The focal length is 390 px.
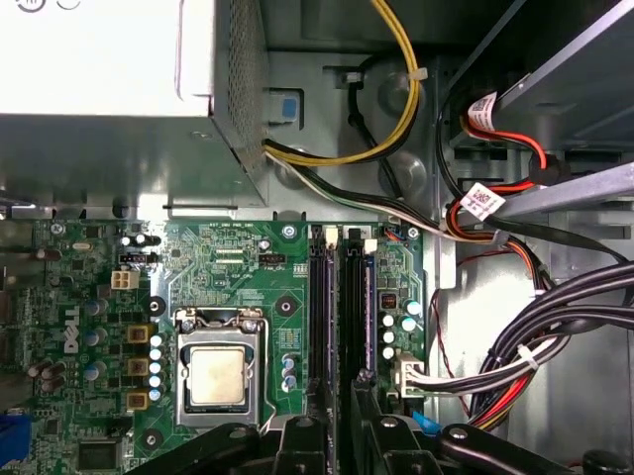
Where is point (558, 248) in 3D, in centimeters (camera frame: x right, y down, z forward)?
(12.0, 0.3, 19.2)

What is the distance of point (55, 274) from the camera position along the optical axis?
22.4 centimetres

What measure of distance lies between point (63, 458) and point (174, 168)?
0.190 m

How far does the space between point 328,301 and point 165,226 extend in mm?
104

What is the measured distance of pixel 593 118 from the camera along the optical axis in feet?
0.626

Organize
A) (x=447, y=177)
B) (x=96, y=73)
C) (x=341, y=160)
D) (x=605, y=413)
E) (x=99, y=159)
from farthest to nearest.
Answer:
(x=605, y=413), (x=341, y=160), (x=447, y=177), (x=99, y=159), (x=96, y=73)

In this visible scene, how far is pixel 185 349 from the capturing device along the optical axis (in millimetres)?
219

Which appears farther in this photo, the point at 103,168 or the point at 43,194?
the point at 43,194

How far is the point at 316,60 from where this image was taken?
0.247 meters

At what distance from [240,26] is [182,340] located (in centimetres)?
16.3

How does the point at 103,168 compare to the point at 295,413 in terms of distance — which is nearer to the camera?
the point at 103,168

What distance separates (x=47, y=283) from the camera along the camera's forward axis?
22.3 cm

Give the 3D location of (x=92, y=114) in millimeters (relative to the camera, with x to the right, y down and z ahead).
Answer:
(-50, -29, 88)

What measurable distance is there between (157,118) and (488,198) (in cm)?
12.5

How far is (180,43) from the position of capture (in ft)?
0.290

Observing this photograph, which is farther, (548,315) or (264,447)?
(548,315)

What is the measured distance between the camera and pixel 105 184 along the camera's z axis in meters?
0.168

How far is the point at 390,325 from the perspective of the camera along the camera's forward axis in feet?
0.716

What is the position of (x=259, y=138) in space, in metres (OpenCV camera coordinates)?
(-0.027, -0.050, 0.188)

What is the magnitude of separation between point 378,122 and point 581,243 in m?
0.134

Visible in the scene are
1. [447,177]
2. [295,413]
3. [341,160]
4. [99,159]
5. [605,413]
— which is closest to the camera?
[99,159]

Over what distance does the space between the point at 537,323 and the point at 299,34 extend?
200 millimetres

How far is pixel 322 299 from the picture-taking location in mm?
225
